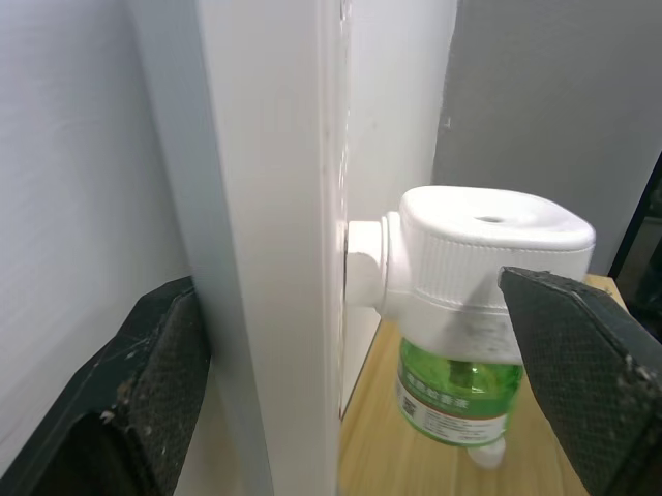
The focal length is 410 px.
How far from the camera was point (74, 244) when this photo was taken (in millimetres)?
76

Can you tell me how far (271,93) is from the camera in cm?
6.1

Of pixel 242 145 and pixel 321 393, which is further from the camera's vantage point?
pixel 321 393

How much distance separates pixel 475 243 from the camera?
0.108m

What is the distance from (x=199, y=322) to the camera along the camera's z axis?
0.080m

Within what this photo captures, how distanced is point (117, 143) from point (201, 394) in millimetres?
52

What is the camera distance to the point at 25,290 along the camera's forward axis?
70mm

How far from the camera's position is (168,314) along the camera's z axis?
0.231 feet

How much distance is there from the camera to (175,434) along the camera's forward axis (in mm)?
69

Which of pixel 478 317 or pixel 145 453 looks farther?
pixel 478 317

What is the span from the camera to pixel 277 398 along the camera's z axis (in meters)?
0.086

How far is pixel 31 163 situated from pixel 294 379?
0.200 ft

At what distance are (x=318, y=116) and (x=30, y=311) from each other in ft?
0.200

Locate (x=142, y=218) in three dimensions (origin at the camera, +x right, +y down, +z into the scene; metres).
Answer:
(-0.041, -0.006, 0.088)

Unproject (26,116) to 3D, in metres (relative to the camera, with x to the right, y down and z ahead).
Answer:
(-0.049, -0.021, 0.064)

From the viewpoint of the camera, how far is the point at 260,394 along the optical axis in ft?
0.279

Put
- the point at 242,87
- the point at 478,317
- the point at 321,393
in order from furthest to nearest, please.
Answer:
the point at 478,317
the point at 321,393
the point at 242,87

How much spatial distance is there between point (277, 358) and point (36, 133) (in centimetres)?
5.7

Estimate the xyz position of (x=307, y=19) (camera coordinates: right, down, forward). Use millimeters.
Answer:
(-3, -32, 57)

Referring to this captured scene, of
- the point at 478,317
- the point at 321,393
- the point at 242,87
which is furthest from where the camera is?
the point at 478,317

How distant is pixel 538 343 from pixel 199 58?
81 mm

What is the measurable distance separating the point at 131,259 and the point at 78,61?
0.129 feet

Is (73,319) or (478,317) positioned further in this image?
(478,317)
